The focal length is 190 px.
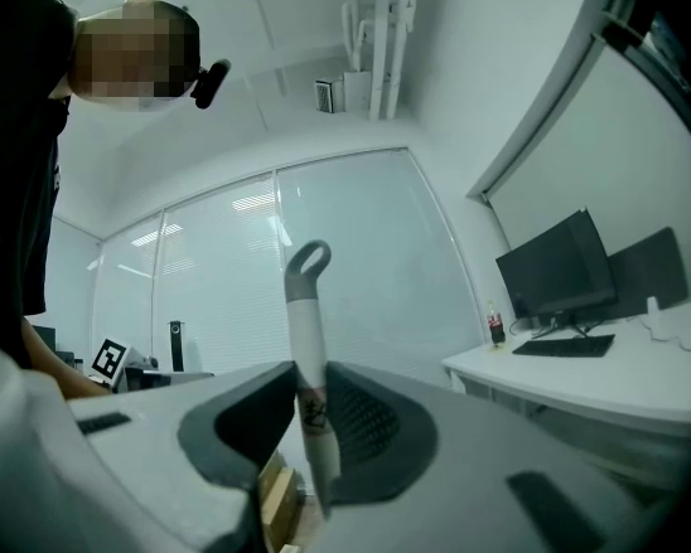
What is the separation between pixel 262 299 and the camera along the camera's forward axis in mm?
1103

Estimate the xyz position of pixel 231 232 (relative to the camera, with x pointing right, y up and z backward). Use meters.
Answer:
(-0.825, 0.324, -1.215)

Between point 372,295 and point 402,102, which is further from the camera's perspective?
point 402,102

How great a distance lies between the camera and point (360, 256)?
1194 millimetres

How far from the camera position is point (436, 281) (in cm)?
117.1

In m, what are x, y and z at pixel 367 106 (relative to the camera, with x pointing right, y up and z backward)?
(0.276, 1.687, -1.529)

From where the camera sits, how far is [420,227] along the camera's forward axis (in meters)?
1.260

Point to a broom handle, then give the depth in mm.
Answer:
[301,315], 101 mm

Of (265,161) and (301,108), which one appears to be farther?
(301,108)

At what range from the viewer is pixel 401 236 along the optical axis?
4.064ft

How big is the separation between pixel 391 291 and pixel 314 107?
6.481 ft

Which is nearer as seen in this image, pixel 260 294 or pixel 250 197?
pixel 260 294

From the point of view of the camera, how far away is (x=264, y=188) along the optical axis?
1313mm

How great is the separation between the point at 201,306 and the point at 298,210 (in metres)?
0.960

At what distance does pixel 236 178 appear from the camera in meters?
1.315

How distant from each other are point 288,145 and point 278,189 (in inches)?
20.00

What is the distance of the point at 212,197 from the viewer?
4.249 feet

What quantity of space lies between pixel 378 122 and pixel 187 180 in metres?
1.927
